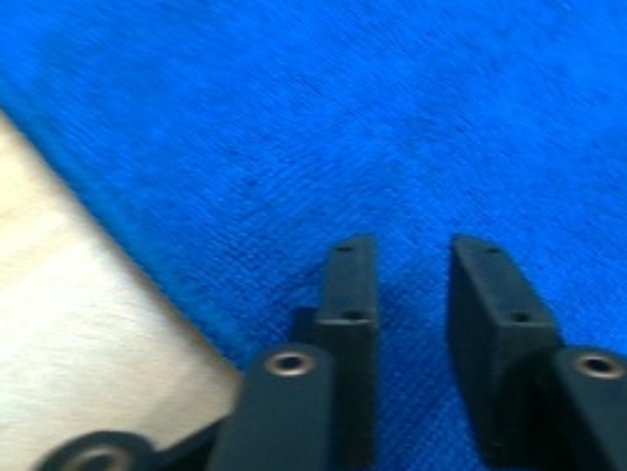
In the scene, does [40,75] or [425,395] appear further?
[40,75]

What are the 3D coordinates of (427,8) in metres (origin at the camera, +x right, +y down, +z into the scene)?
(0.035, -0.069, 0.163)

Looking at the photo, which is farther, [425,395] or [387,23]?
[387,23]

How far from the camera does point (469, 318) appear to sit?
8.2 centimetres

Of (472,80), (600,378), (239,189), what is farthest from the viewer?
(472,80)

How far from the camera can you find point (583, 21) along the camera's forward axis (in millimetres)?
175

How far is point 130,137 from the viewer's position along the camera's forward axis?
0.11m

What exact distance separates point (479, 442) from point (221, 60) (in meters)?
0.10

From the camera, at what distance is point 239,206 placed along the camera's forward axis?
10.8 cm

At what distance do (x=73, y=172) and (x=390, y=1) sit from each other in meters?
0.10

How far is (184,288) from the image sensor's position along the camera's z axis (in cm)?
10.0

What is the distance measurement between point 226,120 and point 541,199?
0.08 m

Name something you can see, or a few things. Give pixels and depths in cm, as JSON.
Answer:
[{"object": "towel", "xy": [578, 140], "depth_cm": 14.8}]

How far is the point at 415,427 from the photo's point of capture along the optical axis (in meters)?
0.09

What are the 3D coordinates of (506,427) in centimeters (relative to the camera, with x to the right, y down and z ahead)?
(2.7, 2.6, 7.1)

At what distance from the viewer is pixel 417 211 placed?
0.388 ft

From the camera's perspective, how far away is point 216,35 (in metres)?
0.14

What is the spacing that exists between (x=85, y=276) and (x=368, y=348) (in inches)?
2.80
